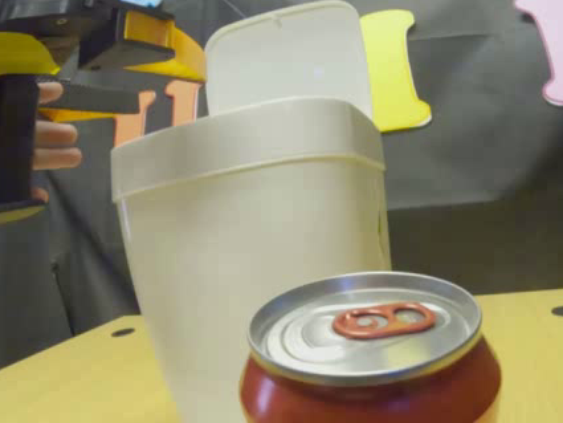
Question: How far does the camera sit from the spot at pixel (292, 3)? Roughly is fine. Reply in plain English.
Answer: 885 mm from the camera.

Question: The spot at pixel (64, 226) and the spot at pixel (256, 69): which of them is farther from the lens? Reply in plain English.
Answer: The more distant is the spot at pixel (64, 226).

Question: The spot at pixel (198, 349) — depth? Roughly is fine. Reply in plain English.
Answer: It's roughly 314 mm from the lens.

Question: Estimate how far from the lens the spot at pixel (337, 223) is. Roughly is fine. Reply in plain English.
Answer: Approximately 281 mm.

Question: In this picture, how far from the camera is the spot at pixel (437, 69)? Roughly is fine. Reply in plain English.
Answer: That's 714 mm.

